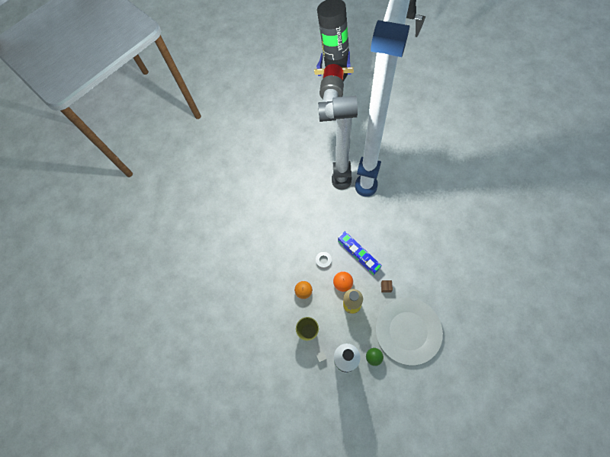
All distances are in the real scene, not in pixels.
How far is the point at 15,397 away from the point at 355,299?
1202 mm

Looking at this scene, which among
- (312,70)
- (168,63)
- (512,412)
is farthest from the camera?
(312,70)

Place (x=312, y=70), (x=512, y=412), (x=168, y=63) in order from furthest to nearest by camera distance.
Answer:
(x=312, y=70)
(x=168, y=63)
(x=512, y=412)

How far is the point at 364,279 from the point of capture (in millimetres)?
1400

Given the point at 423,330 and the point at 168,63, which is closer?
the point at 423,330

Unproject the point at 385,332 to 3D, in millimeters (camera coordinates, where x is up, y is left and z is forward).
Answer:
(-349, -270, 1321)

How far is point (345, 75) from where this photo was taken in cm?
137.6

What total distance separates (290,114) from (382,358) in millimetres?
1043

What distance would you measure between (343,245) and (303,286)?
8.54 inches

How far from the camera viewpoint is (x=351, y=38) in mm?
1812

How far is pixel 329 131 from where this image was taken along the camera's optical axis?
5.371 ft

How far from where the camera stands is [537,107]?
1606 mm

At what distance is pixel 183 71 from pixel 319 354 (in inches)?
54.78

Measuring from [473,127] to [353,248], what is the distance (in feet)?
2.393

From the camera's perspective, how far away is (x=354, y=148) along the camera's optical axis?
5.243 feet

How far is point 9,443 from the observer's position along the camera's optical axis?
4.225 feet

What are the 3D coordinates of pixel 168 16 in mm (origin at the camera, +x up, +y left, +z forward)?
(1051, 677, 1949)

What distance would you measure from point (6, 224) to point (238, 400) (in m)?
1.182

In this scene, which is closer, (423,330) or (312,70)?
(423,330)

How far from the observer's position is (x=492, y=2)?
1829 millimetres

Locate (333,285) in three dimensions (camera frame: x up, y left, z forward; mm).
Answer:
(-202, -102, 1401)

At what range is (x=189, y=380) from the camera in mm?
1319
